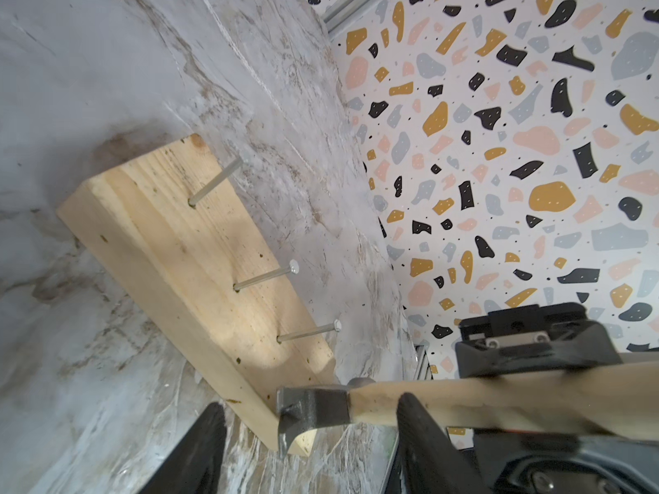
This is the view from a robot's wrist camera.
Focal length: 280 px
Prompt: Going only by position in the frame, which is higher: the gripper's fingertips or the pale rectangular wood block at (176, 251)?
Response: the pale rectangular wood block at (176, 251)

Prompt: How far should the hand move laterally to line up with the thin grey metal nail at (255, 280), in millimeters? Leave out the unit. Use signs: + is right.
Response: -26

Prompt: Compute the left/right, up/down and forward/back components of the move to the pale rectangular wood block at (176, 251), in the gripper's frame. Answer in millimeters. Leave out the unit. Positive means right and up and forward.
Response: (-64, 27, 65)

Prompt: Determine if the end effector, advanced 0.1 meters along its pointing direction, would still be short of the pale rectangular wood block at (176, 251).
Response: no

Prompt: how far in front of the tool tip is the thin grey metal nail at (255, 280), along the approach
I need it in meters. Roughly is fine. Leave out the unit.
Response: 0.07

